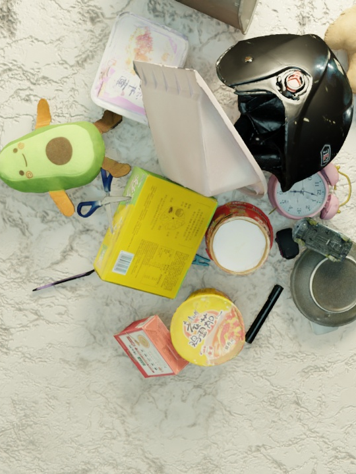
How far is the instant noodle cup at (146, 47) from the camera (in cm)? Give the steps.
Edges: (160, 25), (123, 117)
Real size ≈ 17.9 cm
Size in pixels = sqrt((160 - 123)^2 + (117 - 25)^2) = 99 px
Focal length ≈ 600 px
Depth = focal length * real size / size in pixels = 600 * 17.9 / 99 = 108.5 cm
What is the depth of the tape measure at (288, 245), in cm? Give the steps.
Edges: (281, 229), (293, 258)
Real size ≈ 6.0 cm
Size in pixels = sqrt((293 - 281)^2 + (258 - 229)^2) = 31 px
Depth = focal length * real size / size in pixels = 600 * 6.0 / 31 = 116.1 cm
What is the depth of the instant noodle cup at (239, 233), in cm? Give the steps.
Edges: (238, 201), (238, 275)
Real size ≈ 13.9 cm
Size in pixels = 275 - 201 = 74 px
Depth = focal length * real size / size in pixels = 600 * 13.9 / 74 = 112.7 cm
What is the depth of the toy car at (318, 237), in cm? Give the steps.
Edges: (293, 225), (348, 253)
Real size ≈ 11.5 cm
Size in pixels = sqrt((348 - 293)^2 + (253 - 225)^2) = 62 px
Depth = focal length * real size / size in pixels = 600 * 11.5 / 62 = 111.3 cm
